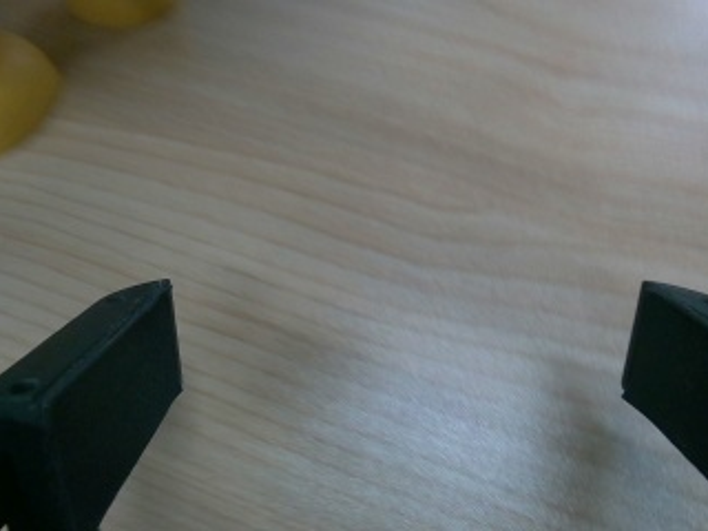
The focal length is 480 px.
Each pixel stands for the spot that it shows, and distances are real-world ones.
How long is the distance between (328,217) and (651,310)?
0.282 feet

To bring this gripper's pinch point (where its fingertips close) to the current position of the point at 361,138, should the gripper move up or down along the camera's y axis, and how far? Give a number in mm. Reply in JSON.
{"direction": "up", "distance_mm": 47}

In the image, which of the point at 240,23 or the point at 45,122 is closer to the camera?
the point at 45,122

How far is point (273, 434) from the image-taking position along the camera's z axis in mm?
113

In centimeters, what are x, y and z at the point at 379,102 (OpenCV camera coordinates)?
(0.9, -5.5, 16.2)

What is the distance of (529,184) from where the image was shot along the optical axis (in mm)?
142

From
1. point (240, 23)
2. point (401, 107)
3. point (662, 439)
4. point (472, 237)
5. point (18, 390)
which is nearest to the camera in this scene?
point (18, 390)

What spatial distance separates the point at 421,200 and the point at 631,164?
6.5 centimetres

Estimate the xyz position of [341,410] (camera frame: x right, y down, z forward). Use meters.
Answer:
(-0.003, 0.035, 0.114)

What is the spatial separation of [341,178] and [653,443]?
0.106m

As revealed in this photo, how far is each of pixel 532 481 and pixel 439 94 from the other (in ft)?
0.396

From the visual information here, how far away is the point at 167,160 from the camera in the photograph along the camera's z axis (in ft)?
0.508

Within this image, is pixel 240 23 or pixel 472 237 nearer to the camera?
pixel 472 237

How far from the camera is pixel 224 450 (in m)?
0.112

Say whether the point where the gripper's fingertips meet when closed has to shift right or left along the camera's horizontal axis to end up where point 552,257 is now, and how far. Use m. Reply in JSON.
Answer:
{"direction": "right", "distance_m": 0.045}

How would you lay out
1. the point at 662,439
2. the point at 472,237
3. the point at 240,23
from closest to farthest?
the point at 662,439 → the point at 472,237 → the point at 240,23

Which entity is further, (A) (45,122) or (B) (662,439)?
(A) (45,122)

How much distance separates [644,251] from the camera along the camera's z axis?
0.130 metres

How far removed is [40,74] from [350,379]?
0.147m

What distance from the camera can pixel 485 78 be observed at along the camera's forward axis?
0.541 ft

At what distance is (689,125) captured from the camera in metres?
0.150

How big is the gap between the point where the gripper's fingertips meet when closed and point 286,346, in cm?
3.2

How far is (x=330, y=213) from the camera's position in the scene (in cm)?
14.2

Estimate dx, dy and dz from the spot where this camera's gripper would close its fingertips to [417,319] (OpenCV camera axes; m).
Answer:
(0.007, 0.008, 0.012)

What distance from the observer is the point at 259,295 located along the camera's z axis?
13.0 cm

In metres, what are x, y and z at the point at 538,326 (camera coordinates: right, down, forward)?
(0.047, 0.015, 0.122)
